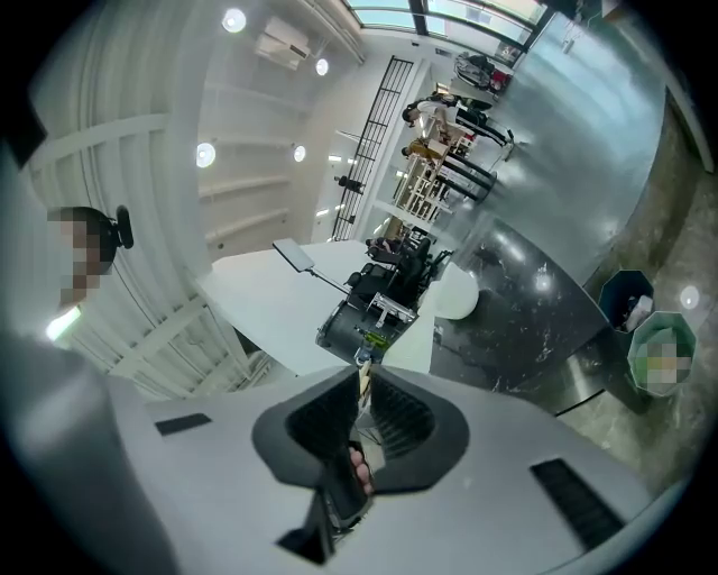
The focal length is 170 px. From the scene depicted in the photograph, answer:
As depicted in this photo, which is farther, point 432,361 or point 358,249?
point 358,249

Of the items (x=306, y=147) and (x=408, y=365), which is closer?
(x=408, y=365)

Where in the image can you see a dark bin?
[625,298]

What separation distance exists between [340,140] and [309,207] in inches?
121.06

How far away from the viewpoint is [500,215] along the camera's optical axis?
1394 millimetres

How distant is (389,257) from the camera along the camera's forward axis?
2582mm

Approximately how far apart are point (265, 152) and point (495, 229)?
23.000ft

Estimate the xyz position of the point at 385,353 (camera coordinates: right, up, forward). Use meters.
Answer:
(0.130, -0.368, 0.847)

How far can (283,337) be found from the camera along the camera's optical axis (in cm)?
147.6

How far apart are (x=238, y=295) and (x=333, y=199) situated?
20.719 ft

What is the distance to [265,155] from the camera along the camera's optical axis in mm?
4577

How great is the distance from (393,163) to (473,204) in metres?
4.219

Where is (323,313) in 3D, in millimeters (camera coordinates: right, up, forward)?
(-455, -378, 2041)

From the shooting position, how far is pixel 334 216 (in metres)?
7.138

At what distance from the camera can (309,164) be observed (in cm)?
580.6

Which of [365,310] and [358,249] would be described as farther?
[358,249]

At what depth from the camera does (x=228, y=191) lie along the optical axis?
4240 mm

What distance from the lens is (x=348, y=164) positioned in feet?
18.779

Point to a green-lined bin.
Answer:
(663, 350)
